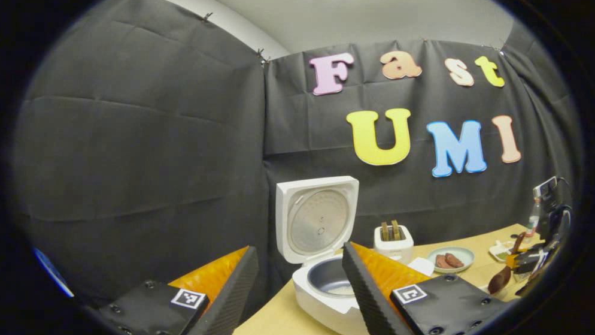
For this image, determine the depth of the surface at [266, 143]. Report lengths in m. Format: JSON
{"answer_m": 1.200}
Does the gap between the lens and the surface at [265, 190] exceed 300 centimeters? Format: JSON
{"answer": false}
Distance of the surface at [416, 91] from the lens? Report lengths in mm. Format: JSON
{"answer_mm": 843}
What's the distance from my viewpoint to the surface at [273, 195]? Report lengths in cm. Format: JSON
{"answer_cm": 115.6}
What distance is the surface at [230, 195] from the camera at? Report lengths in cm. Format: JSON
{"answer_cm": 91.2}
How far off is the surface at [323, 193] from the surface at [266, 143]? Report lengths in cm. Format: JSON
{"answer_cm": 79.8}
